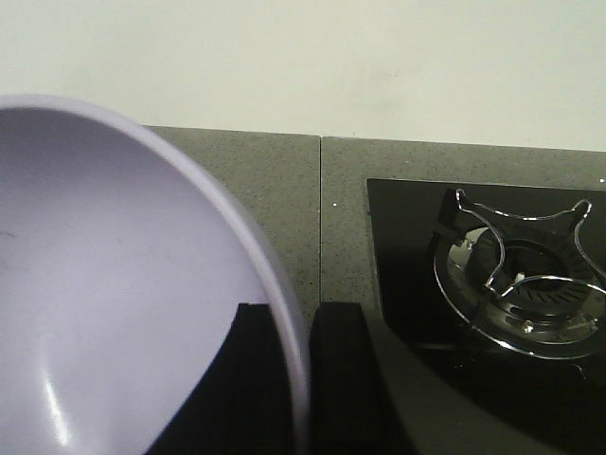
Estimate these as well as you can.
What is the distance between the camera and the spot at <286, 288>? 9.8 centimetres
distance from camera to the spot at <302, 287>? 47.3 centimetres
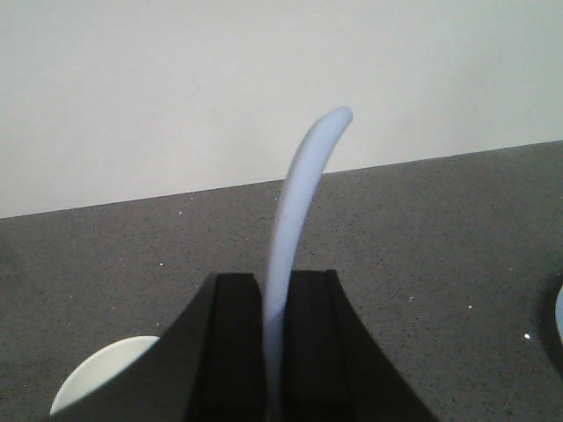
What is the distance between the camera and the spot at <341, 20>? 57.5 centimetres
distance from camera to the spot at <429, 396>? 38.2 centimetres
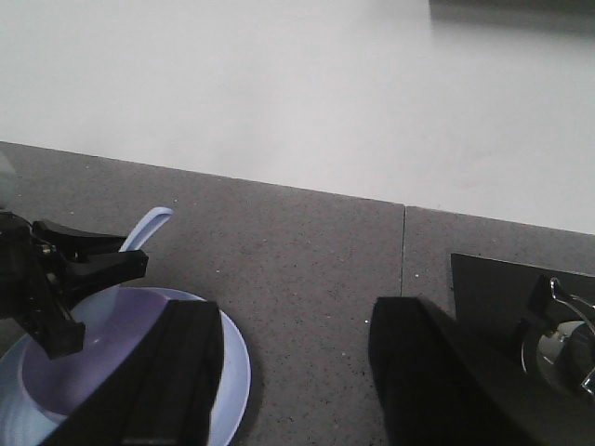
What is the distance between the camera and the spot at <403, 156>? 65.6 centimetres
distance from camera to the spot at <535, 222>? 66.4 centimetres
